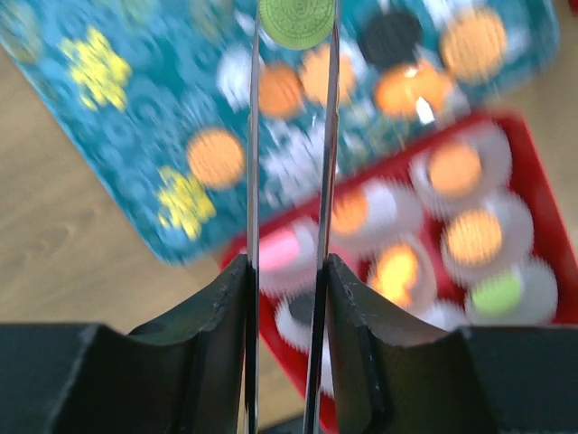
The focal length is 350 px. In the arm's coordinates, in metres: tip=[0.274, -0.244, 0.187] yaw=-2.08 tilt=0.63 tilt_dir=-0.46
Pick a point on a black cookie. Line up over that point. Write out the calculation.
Black cookie: pixel (392, 33)
Where the gripper would land: (297, 191)
Gap right in the image ≈ 0.072 m
Gap up in the image ≈ 0.123 m
Image right, in the arm's axes = (cos(yaw), sin(yaw)) = (cos(-2.08), sin(-2.08)) = (-0.487, -0.873)
Image up, in the arm's axes = (-sin(yaw), cos(yaw)) = (0.873, -0.487)
Move = gap right × image right + gap up × image up = 0.072 × (-0.487, -0.873) + 0.123 × (0.873, -0.487) = (0.072, -0.123) m
Target = tip + move = (0.274, -0.244) + (0.072, -0.123) = (0.346, -0.367) m
Length of the move = √(0.072² + (-0.123)²) = 0.143 m
Lined up before the move (within 0.02 m)? 0.143 ≥ 0.02, so no
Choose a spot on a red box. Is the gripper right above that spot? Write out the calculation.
Red box: pixel (553, 246)
Where the gripper would land: (297, 191)
Gap right in the image ≈ 0.209 m
Gap up in the image ≈ -0.039 m
Image right, in the arm's axes = (cos(yaw), sin(yaw)) = (cos(-2.08), sin(-2.08)) = (-0.487, -0.873)
Image up, in the arm's axes = (-sin(yaw), cos(yaw)) = (0.873, -0.487)
Move = gap right × image right + gap up × image up = 0.209 × (-0.487, -0.873) + (-0.039) × (0.873, -0.487) = (-0.136, -0.163) m
Target = tip + move = (0.274, -0.244) + (-0.136, -0.163) = (0.138, -0.407) m
Length of the move = √((-0.136)² + (-0.163)²) = 0.212 m
Lined up (within 0.02 m)? 0.212 ≥ 0.02, so no
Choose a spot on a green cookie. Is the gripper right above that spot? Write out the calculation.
Green cookie: pixel (298, 24)
Where the gripper would land: (297, 191)
Gap right in the image ≈ 0.005 m
Gap up in the image ≈ 0.107 m
Image right, in the arm's axes = (cos(yaw), sin(yaw)) = (cos(-2.08), sin(-2.08)) = (-0.487, -0.873)
Image up, in the arm's axes = (-sin(yaw), cos(yaw)) = (0.873, -0.487)
Move = gap right × image right + gap up × image up = 0.005 × (-0.487, -0.873) + 0.107 × (0.873, -0.487) = (0.091, -0.056) m
Target = tip + move = (0.274, -0.244) + (0.091, -0.056) = (0.365, -0.300) m
Length of the move = √(0.091² + (-0.056)²) = 0.107 m
Lined up (within 0.02 m)? 0.107 ≥ 0.02, so no
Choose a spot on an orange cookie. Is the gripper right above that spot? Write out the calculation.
Orange cookie: pixel (215, 154)
Where the gripper would land: (297, 191)
Gap right in the image ≈ -0.068 m
Gap up in the image ≈ 0.034 m
Image right, in the arm's axes = (cos(yaw), sin(yaw)) = (cos(-2.08), sin(-2.08)) = (-0.487, -0.873)
Image up, in the arm's axes = (-sin(yaw), cos(yaw)) = (0.873, -0.487)
Move = gap right × image right + gap up × image up = -0.068 × (-0.487, -0.873) + 0.034 × (0.873, -0.487) = (0.063, 0.043) m
Target = tip + move = (0.274, -0.244) + (0.063, 0.043) = (0.337, -0.201) m
Length of the move = √(0.063² + 0.043²) = 0.076 m
Lined up (within 0.02 m)? 0.076 ≥ 0.02, so no
